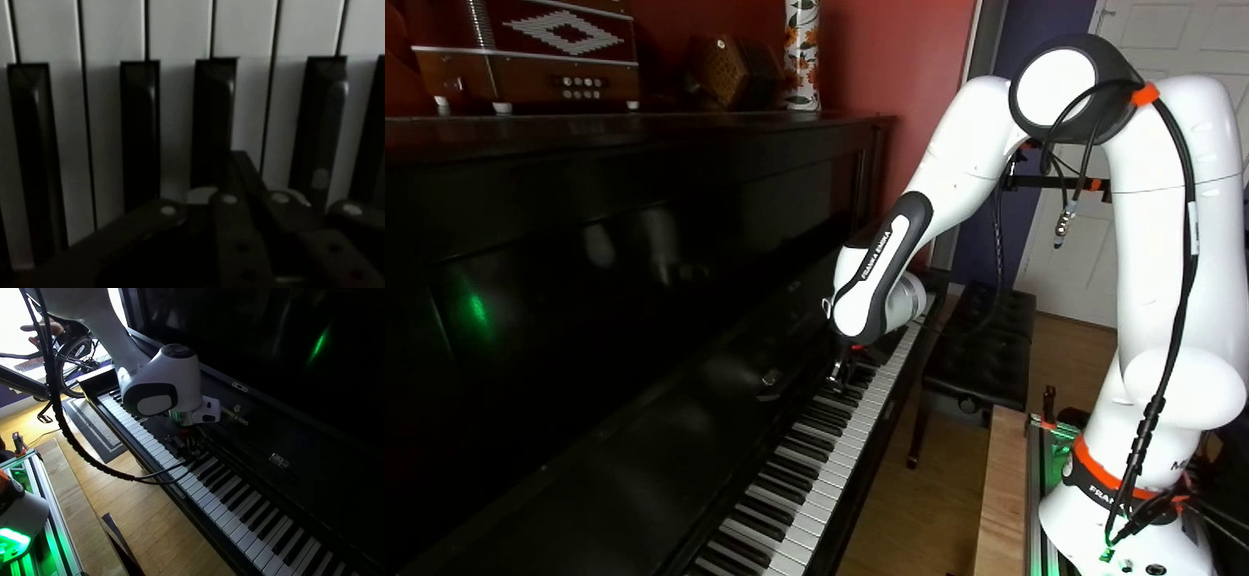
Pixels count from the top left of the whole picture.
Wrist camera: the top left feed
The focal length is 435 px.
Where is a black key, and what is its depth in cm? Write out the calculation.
Location: (215, 107)
Endpoints: (211, 185), (216, 58)
Span in pixels = sqrt((216 - 211)**2 + (185 - 58)**2) = 127 px
Real span ~ 4.9 cm
Distance from the camera = focal length * real span / span in pixels = 435 * 4.9 / 127 = 16.8 cm
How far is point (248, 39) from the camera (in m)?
0.16
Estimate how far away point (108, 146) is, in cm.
17.5
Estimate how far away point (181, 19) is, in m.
0.16
